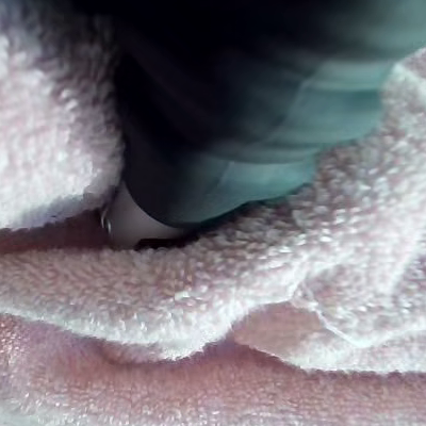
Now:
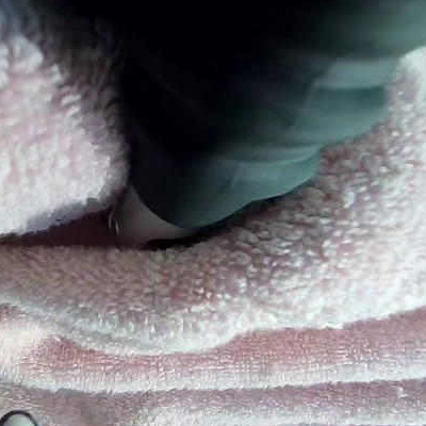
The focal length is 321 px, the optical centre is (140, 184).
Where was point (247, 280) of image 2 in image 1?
moved
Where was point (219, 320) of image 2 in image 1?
moved
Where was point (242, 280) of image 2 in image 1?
moved
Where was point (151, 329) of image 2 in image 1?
moved
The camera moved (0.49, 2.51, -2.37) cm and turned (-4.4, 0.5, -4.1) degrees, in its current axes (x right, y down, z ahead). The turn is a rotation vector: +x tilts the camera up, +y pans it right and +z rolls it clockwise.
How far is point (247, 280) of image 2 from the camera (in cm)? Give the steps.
In image 1: it moved, so can't triangulate
Estimated depth ≈ 6.4 cm
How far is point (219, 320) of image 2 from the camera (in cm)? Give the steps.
In image 1: it moved, so can't triangulate
Estimated depth ≈ 6.7 cm
